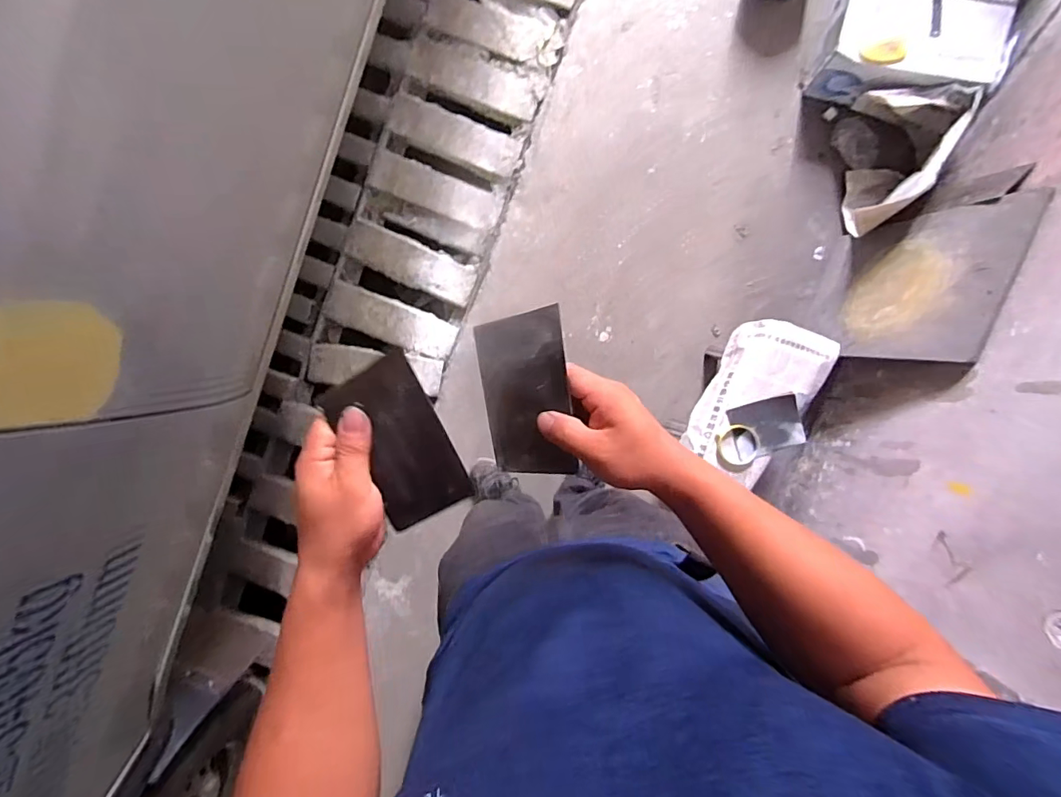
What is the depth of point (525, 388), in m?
0.386
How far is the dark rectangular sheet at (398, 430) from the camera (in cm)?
38.0
